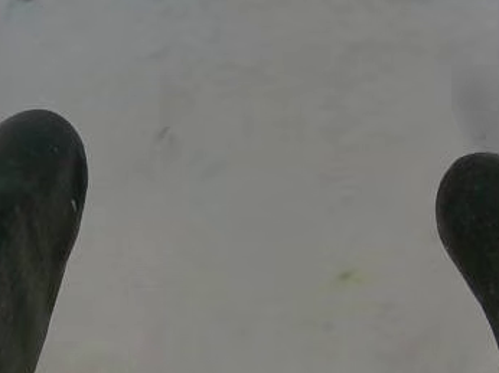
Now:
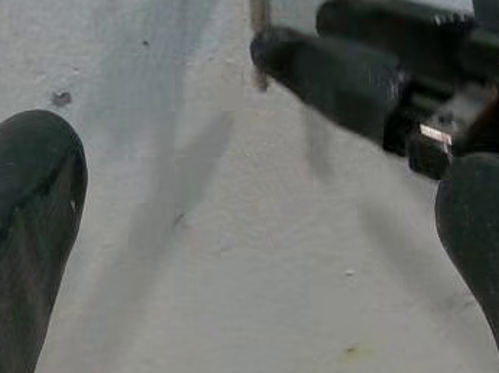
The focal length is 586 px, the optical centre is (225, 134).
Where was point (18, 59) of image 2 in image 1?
out of view
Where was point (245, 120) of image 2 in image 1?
[238, 20]
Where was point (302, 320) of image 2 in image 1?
[296, 243]
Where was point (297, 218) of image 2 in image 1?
[294, 133]
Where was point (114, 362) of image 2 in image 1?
[97, 285]
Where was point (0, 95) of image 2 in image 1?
out of view
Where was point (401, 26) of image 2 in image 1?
moved
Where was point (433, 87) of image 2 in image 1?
moved
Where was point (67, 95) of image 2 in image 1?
out of view
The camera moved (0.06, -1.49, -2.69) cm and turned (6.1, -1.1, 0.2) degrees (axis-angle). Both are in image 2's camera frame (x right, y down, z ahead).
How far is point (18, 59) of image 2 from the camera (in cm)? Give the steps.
Same point in image 1: out of view, so can't triangulate
Estimated depth ≈ 24.2 cm
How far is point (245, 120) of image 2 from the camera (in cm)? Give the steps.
Same point in image 1: (238, 20)
Lens distortion: small
Without the rotation = (238, 20) rotated by (-6.1, 1.1, -0.2) degrees = (249, 84)
Shift in y = 84 - 120 = -36 px
Pixels from centre = 84 - 134 = -50 px
Depth = (focal length × move down - pixels from centre × move ahead) / shift = (586 × (-1.49) - (-50) × (-2.69)) / (-36) = (-873.14 - 134.5) / (-36) = -1007.64 / (-36) = 28.0 cm
